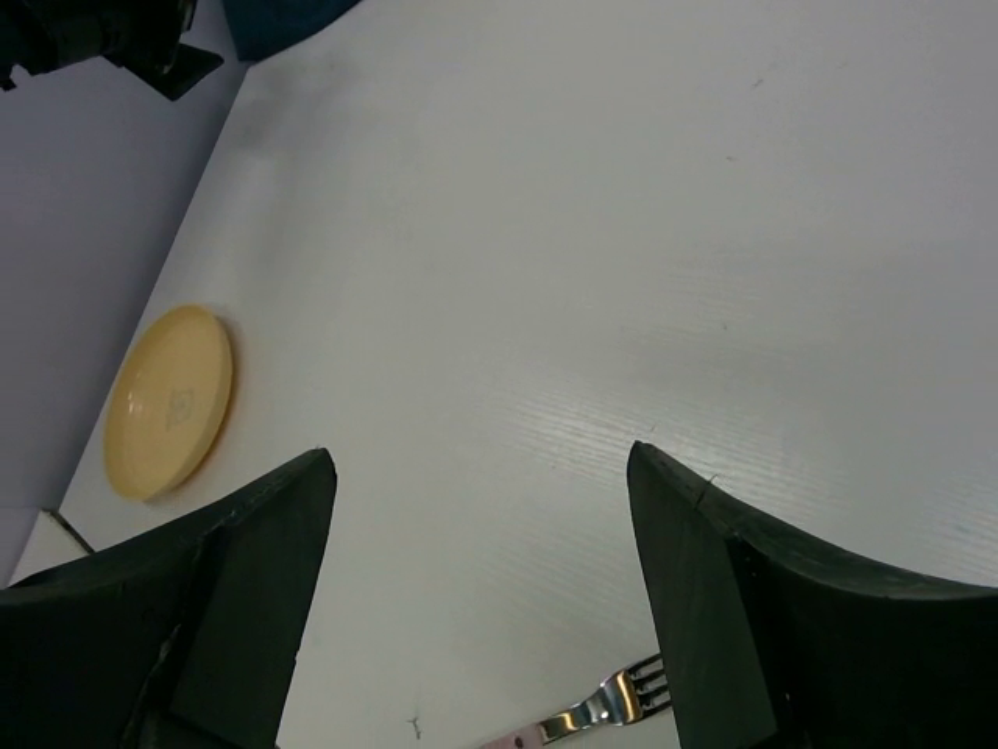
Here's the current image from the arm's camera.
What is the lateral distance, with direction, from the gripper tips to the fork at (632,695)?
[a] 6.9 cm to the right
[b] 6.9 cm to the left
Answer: [a] 6.9 cm to the right
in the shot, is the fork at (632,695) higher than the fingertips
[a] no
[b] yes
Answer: [a] no
